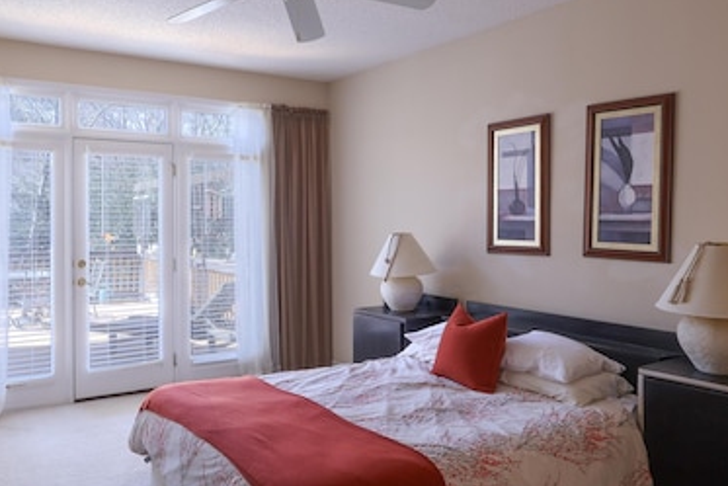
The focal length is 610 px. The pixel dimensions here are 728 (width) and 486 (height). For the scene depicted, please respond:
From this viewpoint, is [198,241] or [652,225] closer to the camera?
[652,225]

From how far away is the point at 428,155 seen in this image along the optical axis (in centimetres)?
471

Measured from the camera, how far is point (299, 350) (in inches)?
216

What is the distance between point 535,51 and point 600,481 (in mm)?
2499

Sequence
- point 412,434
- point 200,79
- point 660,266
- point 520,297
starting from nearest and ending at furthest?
point 412,434
point 660,266
point 520,297
point 200,79

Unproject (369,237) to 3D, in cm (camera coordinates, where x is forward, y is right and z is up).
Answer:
(529, 3, 6)

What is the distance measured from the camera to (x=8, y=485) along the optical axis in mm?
3085

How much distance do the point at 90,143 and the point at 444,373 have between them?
10.1 feet

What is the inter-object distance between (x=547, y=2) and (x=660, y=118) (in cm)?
97

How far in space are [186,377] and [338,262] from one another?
1.70 meters

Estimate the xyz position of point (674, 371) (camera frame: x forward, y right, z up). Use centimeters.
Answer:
(299, 136, -57)

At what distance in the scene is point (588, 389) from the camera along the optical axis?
10.3ft

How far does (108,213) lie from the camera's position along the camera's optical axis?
4539mm

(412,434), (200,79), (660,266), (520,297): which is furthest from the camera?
(200,79)

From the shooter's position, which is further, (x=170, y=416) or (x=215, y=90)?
(x=215, y=90)

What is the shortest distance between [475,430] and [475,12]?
2.53 metres

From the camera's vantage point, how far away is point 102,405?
4.45 m

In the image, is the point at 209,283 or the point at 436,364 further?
the point at 209,283

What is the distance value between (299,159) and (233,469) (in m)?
3.56

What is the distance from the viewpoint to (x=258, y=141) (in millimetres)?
5187

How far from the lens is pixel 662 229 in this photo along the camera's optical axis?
3.43 m

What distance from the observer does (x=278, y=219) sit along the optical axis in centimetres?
532

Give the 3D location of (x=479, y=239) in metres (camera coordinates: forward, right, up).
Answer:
(4.37, 0.77, 0.03)
